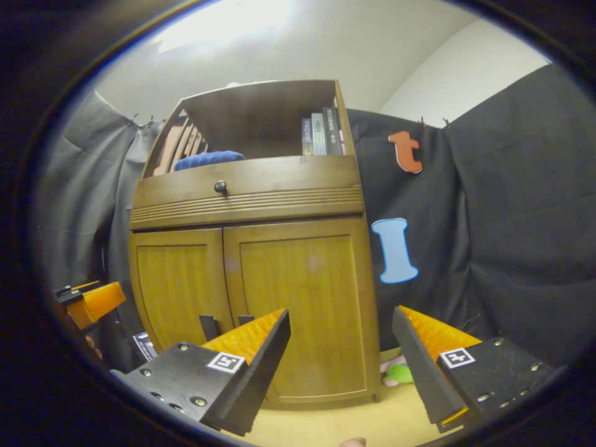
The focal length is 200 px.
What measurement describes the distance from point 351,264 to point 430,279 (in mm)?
642

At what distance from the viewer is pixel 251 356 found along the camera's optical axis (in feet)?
0.269

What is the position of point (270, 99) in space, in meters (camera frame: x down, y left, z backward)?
(-0.498, 0.123, -0.581)

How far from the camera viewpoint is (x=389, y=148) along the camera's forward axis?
32.97 inches

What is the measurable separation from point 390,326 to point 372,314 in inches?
20.90

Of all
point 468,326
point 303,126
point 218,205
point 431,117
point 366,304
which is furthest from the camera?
point 431,117

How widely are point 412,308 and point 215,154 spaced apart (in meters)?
0.956

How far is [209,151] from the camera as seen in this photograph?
0.818 m

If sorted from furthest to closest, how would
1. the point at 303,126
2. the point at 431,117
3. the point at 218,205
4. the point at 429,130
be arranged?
the point at 431,117, the point at 429,130, the point at 303,126, the point at 218,205

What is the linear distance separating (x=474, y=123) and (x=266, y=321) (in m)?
1.318

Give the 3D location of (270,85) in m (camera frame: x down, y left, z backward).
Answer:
(-0.521, 0.122, -0.517)

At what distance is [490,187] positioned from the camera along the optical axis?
61.0 centimetres

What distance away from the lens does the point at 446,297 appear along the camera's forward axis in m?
0.698

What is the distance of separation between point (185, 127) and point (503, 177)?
54.49 inches

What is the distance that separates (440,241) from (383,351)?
645mm

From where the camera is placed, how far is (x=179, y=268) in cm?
34.6

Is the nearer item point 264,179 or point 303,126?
point 264,179

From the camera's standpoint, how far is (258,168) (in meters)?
0.388

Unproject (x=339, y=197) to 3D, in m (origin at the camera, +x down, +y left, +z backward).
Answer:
(-0.057, -0.079, -0.370)

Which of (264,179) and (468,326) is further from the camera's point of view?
(468,326)

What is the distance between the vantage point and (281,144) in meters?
0.791

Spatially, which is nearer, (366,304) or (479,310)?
(366,304)

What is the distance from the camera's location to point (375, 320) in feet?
1.035
